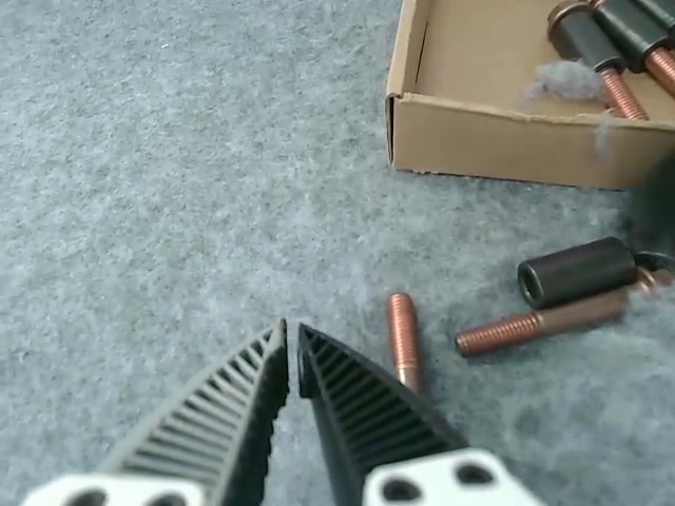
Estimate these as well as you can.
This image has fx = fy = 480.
Which has more distance from the camera: pixel (157, 210) or pixel (622, 465)?
Answer: pixel (157, 210)
From this vantage point, how far off is the bolt at (548, 323)? I need it in centimeters. Leave out the unit.
Answer: 15.7
what is distance of pixel (151, 332) to the camera
I need it in centimeters. Leave out the unit.
Answer: 18.8
What depth does the camera see pixel (110, 416) at? I need it in centimeters. Leave out the unit.
Answer: 17.5
Straight-line distance, the bolt at (548, 323) to pixel (622, 465)? I need it in centimeters. Leave out the unit.
Answer: 4.6
How far is pixel (21, 453) from me, looking through this camera? I need it in centimeters. Leave out the unit.
Answer: 17.4
Which would the camera see as farther away: pixel (424, 380) or pixel (191, 308)?
Answer: pixel (191, 308)
